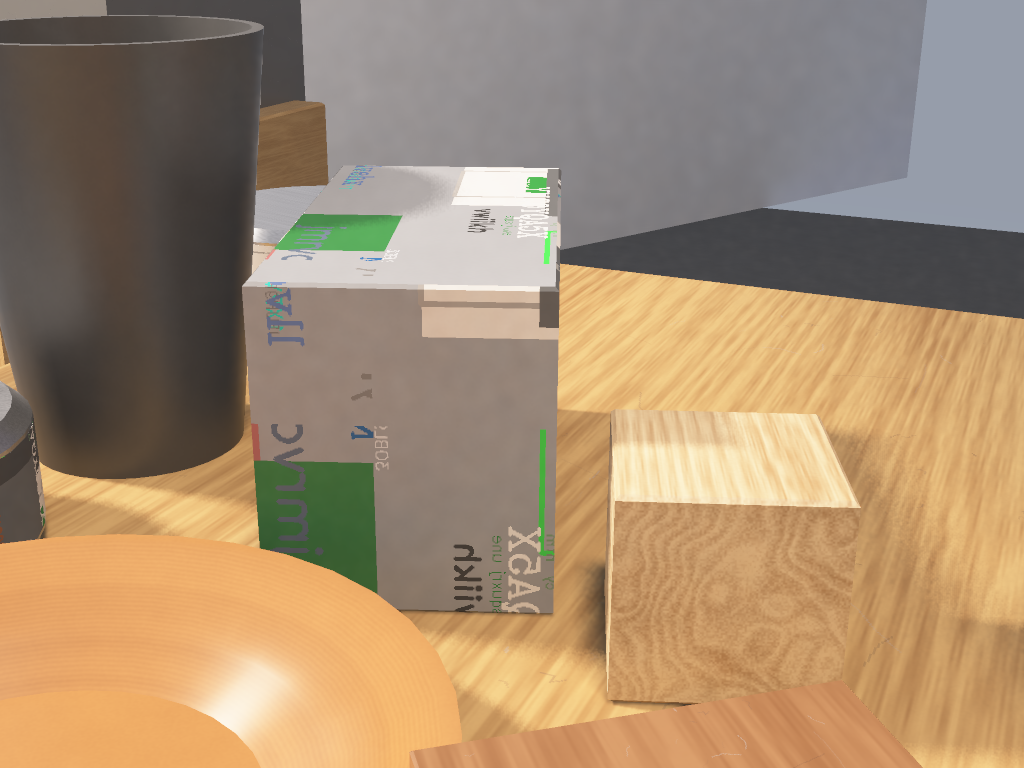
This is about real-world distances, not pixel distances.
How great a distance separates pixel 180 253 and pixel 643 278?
24.8 centimetres

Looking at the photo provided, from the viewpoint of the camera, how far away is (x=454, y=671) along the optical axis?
0.26 m

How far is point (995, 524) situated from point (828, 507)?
0.365ft

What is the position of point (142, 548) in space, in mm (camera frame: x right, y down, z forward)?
(-76, 34, 267)

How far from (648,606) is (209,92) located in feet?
0.55

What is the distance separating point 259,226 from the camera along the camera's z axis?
0.47 m

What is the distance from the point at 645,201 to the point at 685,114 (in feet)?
1.08

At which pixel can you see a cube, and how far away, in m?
[725,555], 0.238 m

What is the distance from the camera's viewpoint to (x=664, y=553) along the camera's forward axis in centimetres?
23.9

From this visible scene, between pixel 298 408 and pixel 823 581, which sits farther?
pixel 298 408

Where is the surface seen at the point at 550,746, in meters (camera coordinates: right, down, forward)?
(0.005, 0.046, 0.165)

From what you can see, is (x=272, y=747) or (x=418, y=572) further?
(x=418, y=572)

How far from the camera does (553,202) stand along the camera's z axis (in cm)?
32.8

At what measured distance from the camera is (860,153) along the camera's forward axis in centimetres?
516.8

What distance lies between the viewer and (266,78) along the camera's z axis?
6.461 ft

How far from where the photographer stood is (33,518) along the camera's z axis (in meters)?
0.30

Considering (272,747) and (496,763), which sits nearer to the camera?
(496,763)

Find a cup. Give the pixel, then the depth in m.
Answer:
(128,234), 0.318 m

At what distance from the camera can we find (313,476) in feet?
0.89
